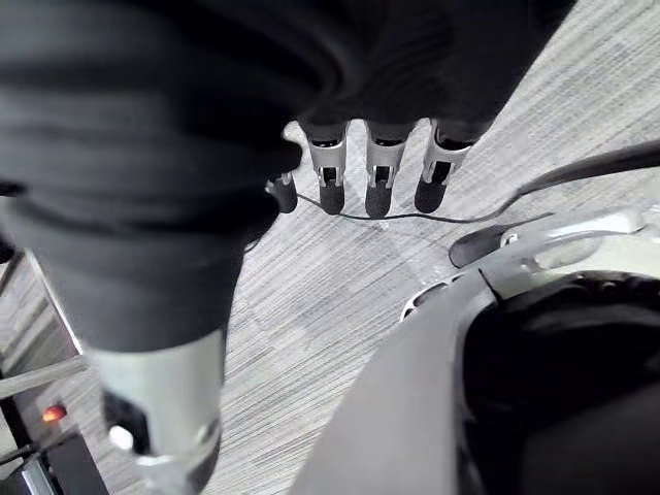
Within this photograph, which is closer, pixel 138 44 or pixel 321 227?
pixel 138 44

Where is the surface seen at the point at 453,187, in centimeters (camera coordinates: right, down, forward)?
(23.7, -13.1, 56.1)

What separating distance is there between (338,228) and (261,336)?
31.8 cm

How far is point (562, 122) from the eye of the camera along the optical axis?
1.636ft

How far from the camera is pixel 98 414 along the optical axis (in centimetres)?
95.7

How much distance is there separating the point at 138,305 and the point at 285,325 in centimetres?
67.4

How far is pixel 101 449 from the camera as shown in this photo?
3.179 ft

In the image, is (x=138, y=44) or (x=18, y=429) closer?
(x=138, y=44)

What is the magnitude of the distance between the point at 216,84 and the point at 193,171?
0.013 m

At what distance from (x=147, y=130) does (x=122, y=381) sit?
0.160 ft

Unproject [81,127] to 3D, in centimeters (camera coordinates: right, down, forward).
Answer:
(-3.2, -1.8, 4.2)

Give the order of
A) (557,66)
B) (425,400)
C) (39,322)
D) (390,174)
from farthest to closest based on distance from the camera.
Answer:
(39,322), (557,66), (390,174), (425,400)

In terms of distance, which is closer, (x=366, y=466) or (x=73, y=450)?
(x=366, y=466)

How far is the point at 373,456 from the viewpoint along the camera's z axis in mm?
82

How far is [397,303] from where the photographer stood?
2.009ft

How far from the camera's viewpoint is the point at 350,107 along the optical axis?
8.5 cm

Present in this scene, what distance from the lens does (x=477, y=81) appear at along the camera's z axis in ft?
0.250

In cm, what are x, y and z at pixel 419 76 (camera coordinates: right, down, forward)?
(2.3, -4.3, 7.3)

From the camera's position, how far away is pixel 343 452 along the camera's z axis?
89 millimetres

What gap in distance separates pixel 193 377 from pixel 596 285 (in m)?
0.139

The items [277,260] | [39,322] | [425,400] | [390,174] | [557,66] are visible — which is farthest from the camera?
[39,322]

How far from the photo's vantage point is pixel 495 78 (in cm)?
7.6

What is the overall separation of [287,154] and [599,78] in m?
0.658
